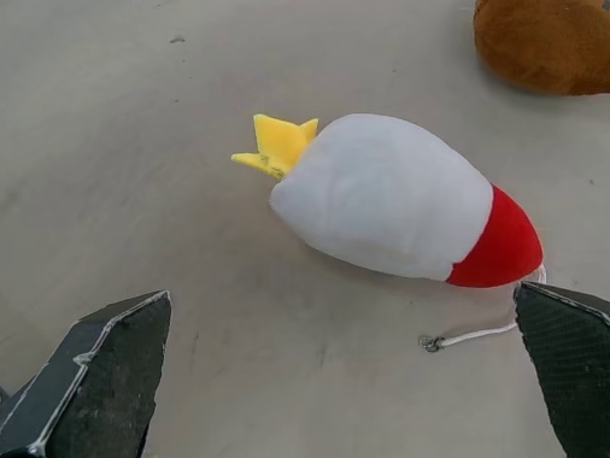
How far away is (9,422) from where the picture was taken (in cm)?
5.8

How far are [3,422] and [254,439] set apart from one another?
0.126 m

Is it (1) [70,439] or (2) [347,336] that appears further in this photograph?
(2) [347,336]

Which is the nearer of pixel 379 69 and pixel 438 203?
pixel 438 203

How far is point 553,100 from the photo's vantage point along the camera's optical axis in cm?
26.6

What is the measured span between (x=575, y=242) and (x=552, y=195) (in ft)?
0.088

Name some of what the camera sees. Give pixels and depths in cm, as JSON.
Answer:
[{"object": "white plush", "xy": [396, 201], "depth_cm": 17.8}]

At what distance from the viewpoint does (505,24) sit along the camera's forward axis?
9.90 inches

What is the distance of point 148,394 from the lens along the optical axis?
0.281ft

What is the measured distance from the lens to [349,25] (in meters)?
0.296

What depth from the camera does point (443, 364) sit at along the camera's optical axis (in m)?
0.187

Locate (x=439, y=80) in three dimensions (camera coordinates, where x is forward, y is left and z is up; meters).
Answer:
(0.273, -0.076, 0.084)

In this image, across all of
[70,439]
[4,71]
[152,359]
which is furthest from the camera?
[4,71]

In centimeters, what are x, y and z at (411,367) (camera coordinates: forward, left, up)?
(18.6, -4.2, -5.5)

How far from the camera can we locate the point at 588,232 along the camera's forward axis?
0.221m

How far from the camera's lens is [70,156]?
0.773 feet

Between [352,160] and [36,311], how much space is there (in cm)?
14.4

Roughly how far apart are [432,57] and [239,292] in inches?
7.21
